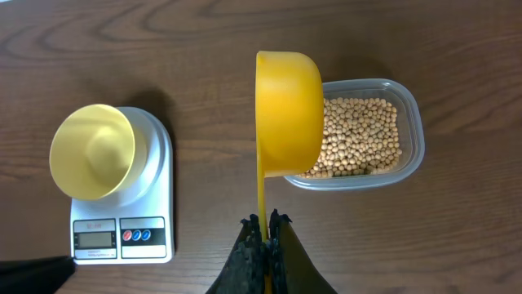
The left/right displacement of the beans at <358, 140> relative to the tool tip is 12 cm to the right.
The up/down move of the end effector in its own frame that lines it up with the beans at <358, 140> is 5 cm down.
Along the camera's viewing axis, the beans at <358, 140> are 31 cm out.
